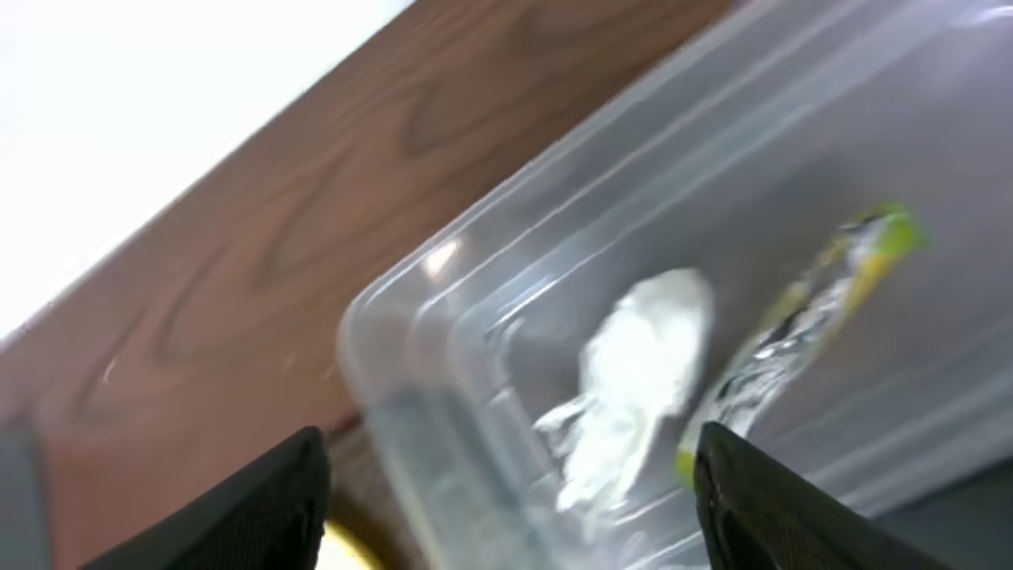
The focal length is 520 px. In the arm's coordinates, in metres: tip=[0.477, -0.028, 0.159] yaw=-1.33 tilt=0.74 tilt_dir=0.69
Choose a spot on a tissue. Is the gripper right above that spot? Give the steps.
Tissue: pixel (635, 388)
Where the gripper would land: (620, 431)
Error right in the image ≈ 0.007 m
Error up in the image ≈ 0.018 m
Image right, in the arm's axes = (cos(yaw), sin(yaw)) = (cos(-1.33), sin(-1.33)) = (0.238, -0.971)
Image up, in the arm's axes = (-sin(yaw), cos(yaw)) = (0.971, 0.238)
Move = error right × image right + error up × image up = 0.007 × (0.238, -0.971) + 0.018 × (0.971, 0.238) = (0.019, -0.003) m
Goal = tip + move = (0.477, -0.028) + (0.019, -0.003) = (0.496, -0.031) m
Length of the move = √(0.019² + (-0.003)²) = 0.019 m
Lined up (within 0.02 m)? 0.019 < 0.02, so yes
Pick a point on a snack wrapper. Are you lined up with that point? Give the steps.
Snack wrapper: pixel (823, 301)
Where the gripper would land: (620, 431)
Error right in the image ≈ 0.080 m
Error up in the image ≈ 0.050 m
Image right, in the arm's axes = (cos(yaw), sin(yaw)) = (cos(-1.33), sin(-1.33)) = (0.238, -0.971)
Image up, in the arm's axes = (-sin(yaw), cos(yaw)) = (0.971, 0.238)
Move = error right × image right + error up × image up = 0.080 × (0.238, -0.971) + 0.050 × (0.971, 0.238) = (0.068, -0.066) m
Goal = tip + move = (0.477, -0.028) + (0.068, -0.066) = (0.545, -0.094) m
Length of the move = √(0.068² + (-0.066)²) = 0.095 m
Lined up (within 0.02 m)? 0.095 ≥ 0.02, so no
